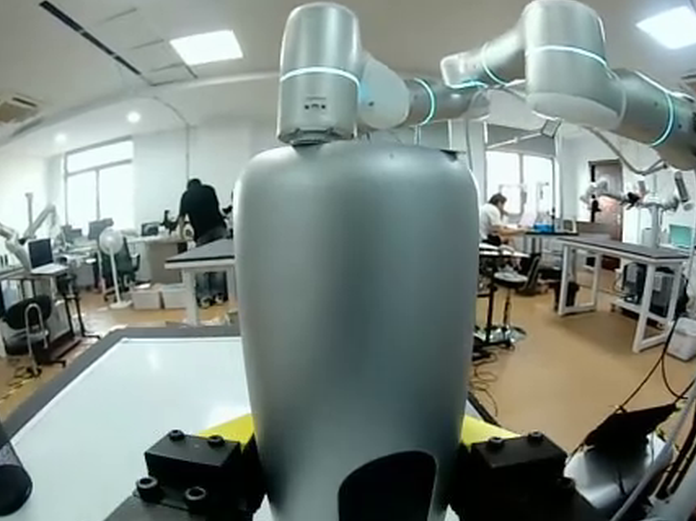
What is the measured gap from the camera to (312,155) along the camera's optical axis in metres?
0.066

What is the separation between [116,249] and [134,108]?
1.871 metres

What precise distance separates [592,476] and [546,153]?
5.785 meters

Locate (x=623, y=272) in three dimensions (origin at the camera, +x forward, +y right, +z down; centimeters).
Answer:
(279.7, 291.1, 5.9)

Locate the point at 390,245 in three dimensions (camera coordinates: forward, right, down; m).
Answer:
(0.064, 0.008, -0.003)

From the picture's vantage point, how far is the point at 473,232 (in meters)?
0.075

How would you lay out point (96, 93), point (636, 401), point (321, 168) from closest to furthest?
point (321, 168) → point (636, 401) → point (96, 93)

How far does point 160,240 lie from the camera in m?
3.711

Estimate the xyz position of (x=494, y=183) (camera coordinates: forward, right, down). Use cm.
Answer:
(509.6, 233.4, -128.3)

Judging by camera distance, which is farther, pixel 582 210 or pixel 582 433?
pixel 582 210

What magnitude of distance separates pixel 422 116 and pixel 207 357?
1.958ft

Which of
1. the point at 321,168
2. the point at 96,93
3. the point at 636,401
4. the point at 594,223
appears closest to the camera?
the point at 321,168

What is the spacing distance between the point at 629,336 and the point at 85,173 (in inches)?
310.87

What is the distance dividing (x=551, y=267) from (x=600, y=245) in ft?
4.419

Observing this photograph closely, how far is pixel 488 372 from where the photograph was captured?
1943mm

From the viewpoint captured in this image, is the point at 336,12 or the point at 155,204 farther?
the point at 155,204

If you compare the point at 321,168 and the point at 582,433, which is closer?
the point at 321,168

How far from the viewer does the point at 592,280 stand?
13.162 ft

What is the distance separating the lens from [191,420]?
343mm

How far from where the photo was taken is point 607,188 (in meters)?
2.701

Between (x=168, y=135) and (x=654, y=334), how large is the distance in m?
6.773

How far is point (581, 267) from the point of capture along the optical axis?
185.22 inches

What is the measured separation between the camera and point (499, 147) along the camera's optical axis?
4.965m
